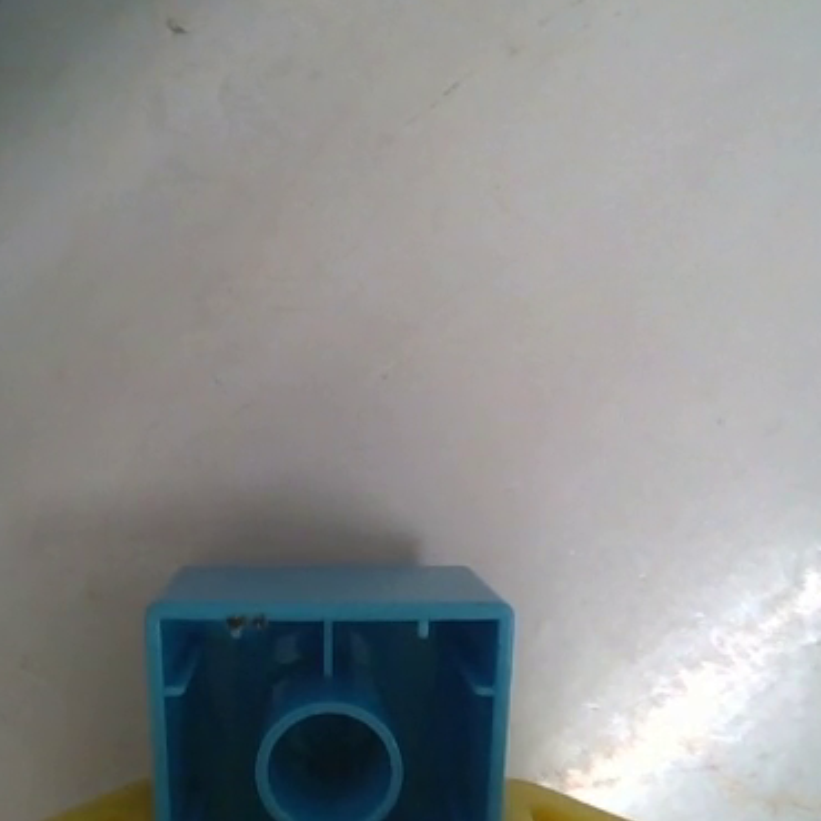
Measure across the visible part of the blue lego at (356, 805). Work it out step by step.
True size ≈ 3.0 cm
Endpoints: (156, 805), (500, 805)
Size in the image = 500 − 156 = 344 px
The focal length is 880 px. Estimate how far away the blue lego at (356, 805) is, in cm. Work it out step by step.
Depth = focal length × true size / size in the image = 880 × 3.0 / 344 = 7.7 cm
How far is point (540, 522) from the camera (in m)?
0.10
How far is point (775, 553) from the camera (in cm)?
10.1
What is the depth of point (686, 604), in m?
0.10
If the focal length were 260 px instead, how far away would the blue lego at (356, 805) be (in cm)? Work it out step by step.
Depth = focal length × true size / size in the image = 260 × 3.0 / 344 = 2.3 cm
